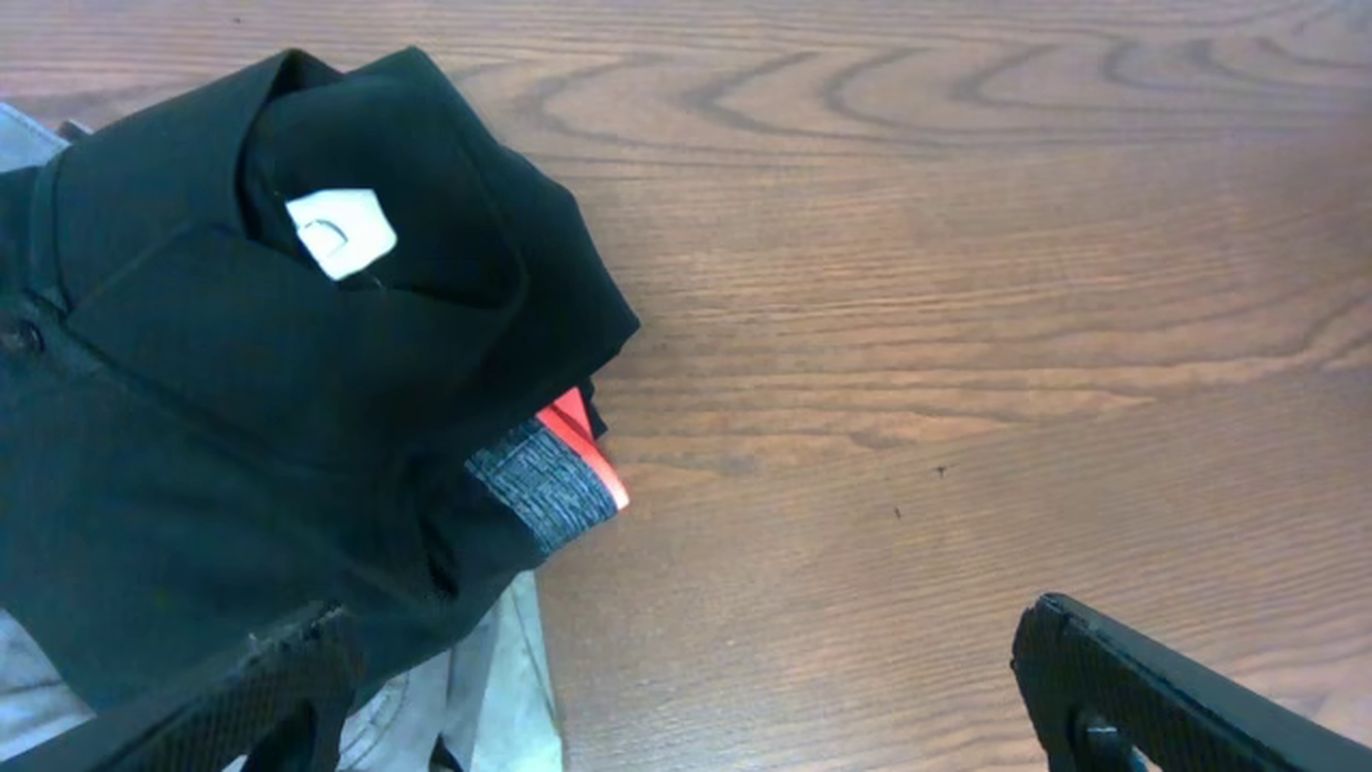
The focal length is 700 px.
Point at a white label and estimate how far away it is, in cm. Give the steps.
Pixel: (346, 232)
Opposite edges: (325, 191), (362, 266)
Span in pixels = sqrt((362 - 325)^2 + (266 - 191)^2) = 84 px
Real span ≈ 2.7 cm
Depth = focal length * real span / span in pixels = 700 * 2.7 / 84 = 22.5 cm
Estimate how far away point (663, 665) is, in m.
0.34
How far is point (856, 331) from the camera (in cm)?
41.9
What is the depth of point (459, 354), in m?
0.25
